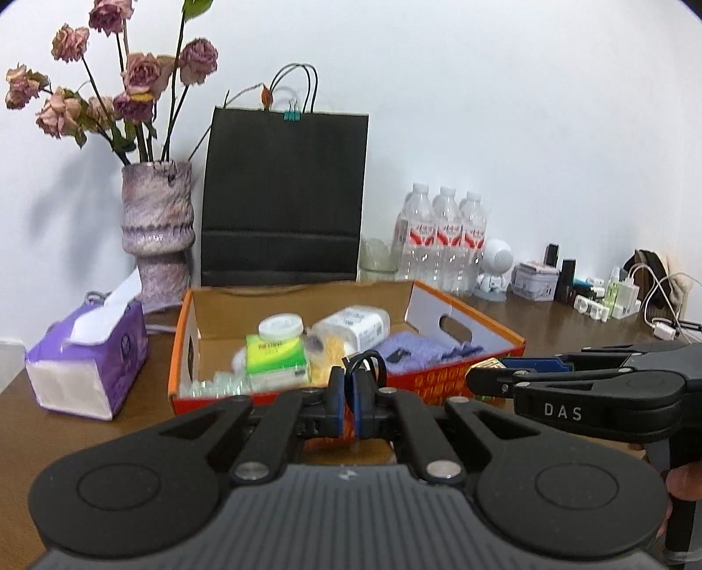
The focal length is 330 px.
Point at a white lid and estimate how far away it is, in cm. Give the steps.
Position in the image: (279, 327)
Edges: (258, 332), (302, 323)
Apparent size = √((302 − 258)² + (332 − 323)²) = 45 px
Physical size ≈ 4.0 cm
Distance = focal length × physical size ÷ apparent size = 330 × 4.0 ÷ 45 = 29.3 cm
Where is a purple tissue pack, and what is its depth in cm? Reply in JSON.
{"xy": [88, 380], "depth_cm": 21.0}
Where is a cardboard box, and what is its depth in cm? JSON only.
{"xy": [215, 321], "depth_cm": 39.7}
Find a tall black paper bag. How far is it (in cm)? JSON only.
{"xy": [284, 185], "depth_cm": 47.8}
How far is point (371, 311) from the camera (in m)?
0.415
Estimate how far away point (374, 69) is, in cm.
53.6
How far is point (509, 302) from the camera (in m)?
0.677
